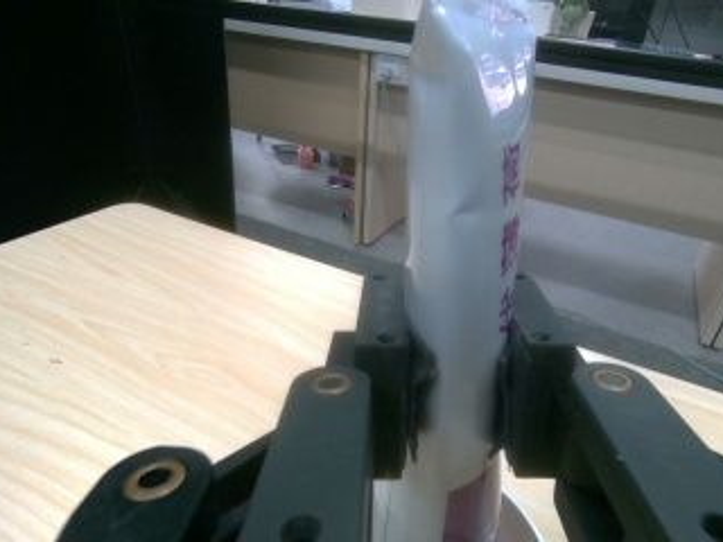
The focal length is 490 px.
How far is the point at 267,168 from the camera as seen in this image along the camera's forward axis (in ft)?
8.000

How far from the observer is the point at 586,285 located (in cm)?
164.1

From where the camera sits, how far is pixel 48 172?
1.191 metres

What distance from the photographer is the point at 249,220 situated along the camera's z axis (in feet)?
6.368

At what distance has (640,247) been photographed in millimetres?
1904

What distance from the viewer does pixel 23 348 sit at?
343 mm

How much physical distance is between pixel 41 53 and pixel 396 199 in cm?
110.2

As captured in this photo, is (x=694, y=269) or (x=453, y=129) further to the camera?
(x=694, y=269)

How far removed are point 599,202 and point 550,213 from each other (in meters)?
0.831

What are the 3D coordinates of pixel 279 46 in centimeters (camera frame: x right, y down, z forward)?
(-26.3, -72.8, 160.9)

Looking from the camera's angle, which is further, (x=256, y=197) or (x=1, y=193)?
(x=256, y=197)

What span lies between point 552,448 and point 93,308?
0.386 m

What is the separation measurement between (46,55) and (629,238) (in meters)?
2.021

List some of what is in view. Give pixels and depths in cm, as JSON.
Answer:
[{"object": "white tube", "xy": [471, 226], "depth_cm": 7.2}]

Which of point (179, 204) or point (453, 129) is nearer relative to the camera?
point (453, 129)

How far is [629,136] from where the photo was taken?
1.227 meters

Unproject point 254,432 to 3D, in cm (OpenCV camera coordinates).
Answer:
(-6.1, 9.2, 28.6)

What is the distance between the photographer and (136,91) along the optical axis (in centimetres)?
125.2
